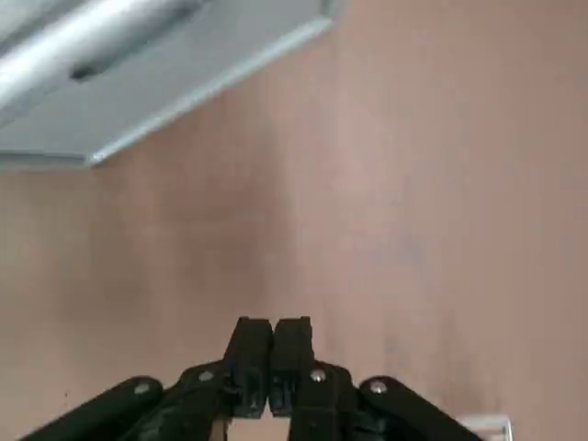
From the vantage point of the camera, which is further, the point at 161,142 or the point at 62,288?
the point at 62,288

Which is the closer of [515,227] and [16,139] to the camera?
[16,139]

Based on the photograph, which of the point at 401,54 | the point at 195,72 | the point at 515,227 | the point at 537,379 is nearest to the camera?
the point at 195,72

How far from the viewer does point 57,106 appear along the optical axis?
0.905ft

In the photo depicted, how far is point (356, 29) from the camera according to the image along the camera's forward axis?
0.398 m

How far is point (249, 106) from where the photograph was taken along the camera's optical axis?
41.4 cm

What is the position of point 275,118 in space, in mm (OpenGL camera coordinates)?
(-25, 123, -416)

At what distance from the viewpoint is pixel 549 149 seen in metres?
0.411

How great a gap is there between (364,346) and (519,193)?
0.874ft

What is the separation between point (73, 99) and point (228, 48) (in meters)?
0.143

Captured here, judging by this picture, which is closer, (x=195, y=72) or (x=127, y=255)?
(x=195, y=72)

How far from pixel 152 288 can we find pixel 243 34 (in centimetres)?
31.7

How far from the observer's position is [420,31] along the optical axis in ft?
1.298

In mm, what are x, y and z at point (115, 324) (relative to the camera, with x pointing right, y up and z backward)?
(-238, -132, -463)

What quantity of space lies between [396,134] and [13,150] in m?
0.381

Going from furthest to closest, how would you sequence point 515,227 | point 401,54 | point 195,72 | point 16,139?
1. point 515,227
2. point 401,54
3. point 195,72
4. point 16,139

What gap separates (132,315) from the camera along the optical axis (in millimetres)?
460

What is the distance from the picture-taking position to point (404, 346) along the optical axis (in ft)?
1.491

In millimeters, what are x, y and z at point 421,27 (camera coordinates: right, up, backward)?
(139, 221, -395)

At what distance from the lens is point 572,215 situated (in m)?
0.422

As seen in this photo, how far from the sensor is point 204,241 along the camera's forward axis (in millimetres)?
441

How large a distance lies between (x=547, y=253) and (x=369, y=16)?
351mm

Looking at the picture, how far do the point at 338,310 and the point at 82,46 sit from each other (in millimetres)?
369
